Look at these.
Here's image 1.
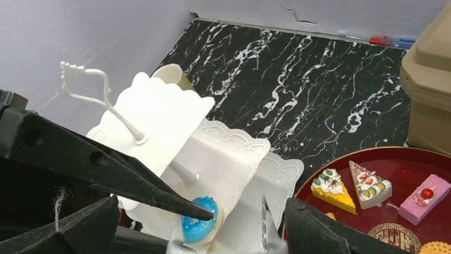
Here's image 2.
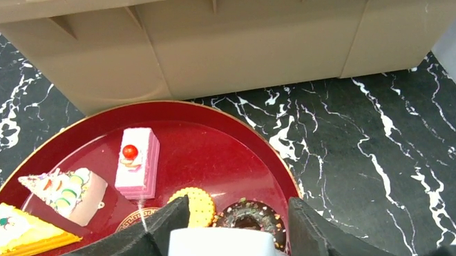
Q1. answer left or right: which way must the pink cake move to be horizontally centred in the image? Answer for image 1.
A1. left

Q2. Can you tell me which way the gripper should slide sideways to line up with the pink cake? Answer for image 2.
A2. left

